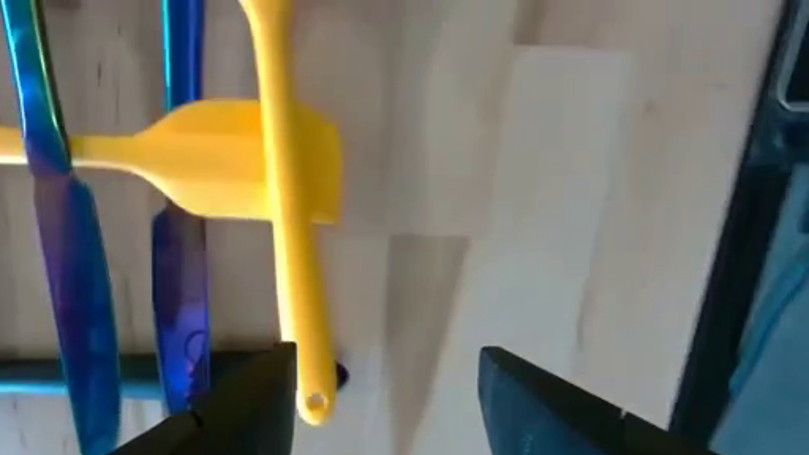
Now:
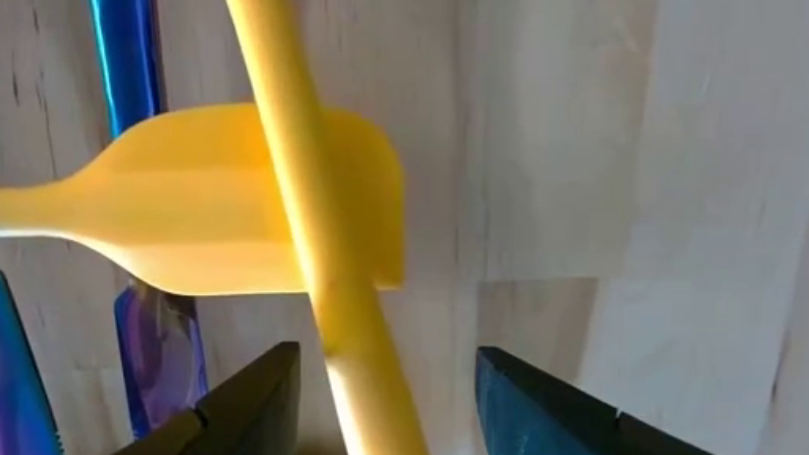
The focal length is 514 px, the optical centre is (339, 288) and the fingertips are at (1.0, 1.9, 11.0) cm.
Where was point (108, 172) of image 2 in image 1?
[164, 132]
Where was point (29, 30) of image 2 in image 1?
[113, 33]
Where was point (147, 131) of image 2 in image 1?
[192, 109]
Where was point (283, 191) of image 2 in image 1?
[271, 155]
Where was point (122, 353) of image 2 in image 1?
[155, 254]
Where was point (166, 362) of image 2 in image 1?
[183, 264]
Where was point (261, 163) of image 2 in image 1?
[257, 137]
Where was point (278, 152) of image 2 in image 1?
[270, 131]
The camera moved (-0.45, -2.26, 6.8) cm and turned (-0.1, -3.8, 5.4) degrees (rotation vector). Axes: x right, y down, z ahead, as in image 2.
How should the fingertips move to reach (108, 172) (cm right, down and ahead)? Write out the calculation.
Match in image 1: (164, 132)
Lens distortion: small
Without the rotation = (164, 132) rotated by (0.1, 3.8, -5.4) degrees = (188, 150)
Parallax in x = 188 - 108 = 80 px
Pixels from centre = 188 - 339 = -151 px
Depth = (focal length * move right - pixels from centre * move ahead) / parallax = (514 * (-0.45) - (-151) * 6.8) / 80 = (-231.3 - (-1026.8)) / 80 = 795.5 / 80 = 9.9 cm
Right of the camera = (x - centre x) * depth / focal length = (108 - 339) * 9.9 / 514 = -4.4 cm
Down from the camera = (y - centre y) * depth / focal length = (172 - 288) * 9.9 / 514 = -2.2 cm
From the fingertips = (right, down, depth) - fingertips = (-4.4, -2.2, 9.9) - (1.0, 1.9, 11.0) = (-5.4, -4.1, -1.1) cm
Between the fingers? no
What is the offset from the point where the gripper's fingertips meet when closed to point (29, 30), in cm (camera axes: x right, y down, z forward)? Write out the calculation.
Match in image 1: (113, 33)
Lens distortion: small
Without the rotation = (113, 33) rotated by (0.1, 3.8, -5.4) degrees = (130, 59)
Parallax in x = 130 - 29 = 101 px
Pixels from centre = 130 - 339 = -209 px
Depth = (focal length * move right - pixels from centre * move ahead) / parallax = (514 * (-0.45) - (-209) * 6.8) / 101 = (-231.3 - (-1421.2)) / 101 = 1189.9 / 101 = 11.8 cm
Right of the camera = (x - centre x) * depth / focal length = (29 - 339) * 11.8 / 514 = -7.1 cm
Down from the camera = (y - centre y) * depth / focal length = (30 - 288) * 11.8 / 514 = -5.9 cm
From the fingertips = (right, down, depth) - fingertips = (-7.1, -5.9, 11.8) - (1.0, 1.9, 11.0) = (-8.1, -7.8, 0.8) cm
Between the fingers? no
